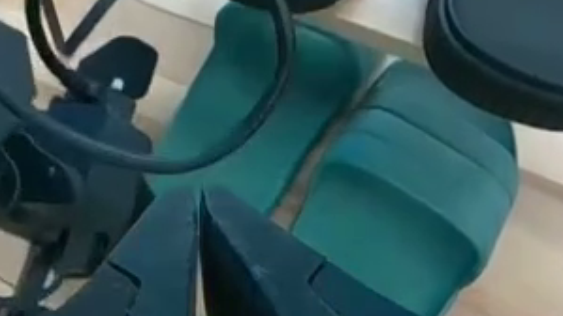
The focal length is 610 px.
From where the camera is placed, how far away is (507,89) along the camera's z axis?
238mm

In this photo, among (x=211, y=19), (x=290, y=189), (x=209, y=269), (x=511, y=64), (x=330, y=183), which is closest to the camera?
(x=209, y=269)

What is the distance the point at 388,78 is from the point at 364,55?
0.124ft

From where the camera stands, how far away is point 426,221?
0.345 meters

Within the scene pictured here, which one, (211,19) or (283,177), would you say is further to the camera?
(211,19)

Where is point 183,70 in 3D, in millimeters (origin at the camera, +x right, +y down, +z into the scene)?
(-71, -63, 436)

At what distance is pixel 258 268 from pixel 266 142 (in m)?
0.311

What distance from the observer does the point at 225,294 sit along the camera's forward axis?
8.9 centimetres

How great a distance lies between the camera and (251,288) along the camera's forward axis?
77 millimetres

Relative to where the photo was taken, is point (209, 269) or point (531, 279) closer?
point (209, 269)

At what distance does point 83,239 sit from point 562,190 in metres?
0.294

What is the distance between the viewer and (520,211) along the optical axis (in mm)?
412

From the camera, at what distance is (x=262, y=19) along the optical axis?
0.424 m

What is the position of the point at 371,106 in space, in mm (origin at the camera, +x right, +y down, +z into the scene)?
(51, -31, 380)

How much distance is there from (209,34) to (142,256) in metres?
0.393

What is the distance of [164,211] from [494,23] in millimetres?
194

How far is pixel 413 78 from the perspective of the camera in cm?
39.1

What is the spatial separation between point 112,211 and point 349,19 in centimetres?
14.5

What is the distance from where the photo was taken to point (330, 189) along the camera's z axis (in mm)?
366

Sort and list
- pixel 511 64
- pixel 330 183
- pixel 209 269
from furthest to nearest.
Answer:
pixel 330 183
pixel 511 64
pixel 209 269

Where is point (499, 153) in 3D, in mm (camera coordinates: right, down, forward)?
(118, -4, 375)

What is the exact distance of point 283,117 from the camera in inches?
15.55
